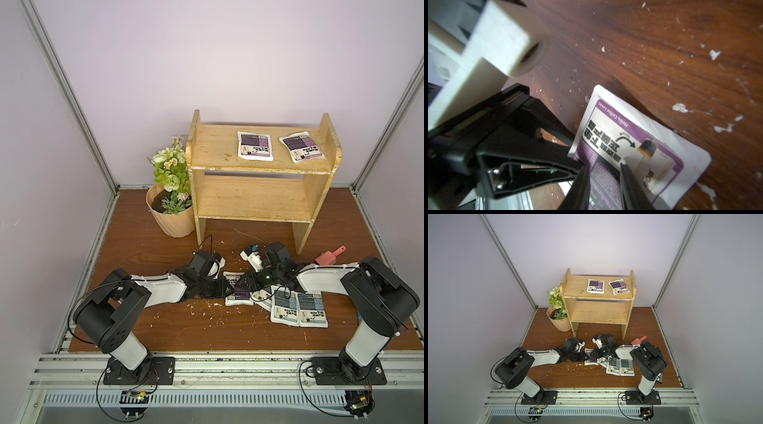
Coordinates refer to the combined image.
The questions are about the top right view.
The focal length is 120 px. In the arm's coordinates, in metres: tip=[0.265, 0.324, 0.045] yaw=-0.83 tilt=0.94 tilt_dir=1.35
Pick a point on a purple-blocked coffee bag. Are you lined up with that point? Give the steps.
Purple-blocked coffee bag: at (654, 145)
Going straight down, the gripper lands at: (609, 168)
Offset right in the image ≈ 0.039 m
Offset up in the image ≈ 0.021 m
Image right, in the arm's axes = (cos(yaw), sin(yaw)) = (cos(-0.83), sin(-0.83)) = (0.675, -0.738)
Image up, in the arm's axes = (-sin(yaw), cos(yaw)) = (0.738, 0.675)
Move = offset right * image right + offset up * image up = 0.039 * (0.675, -0.738) + 0.021 * (0.738, 0.675) = (0.042, -0.015) m
Target = tip + move = (0.265, 0.324) + (0.042, -0.015) = (0.307, 0.309) m
Distance to move = sqrt(0.042^2 + (-0.015)^2) = 0.045 m
Lined up (within 0.02 m)? 0.045 >= 0.02, so no
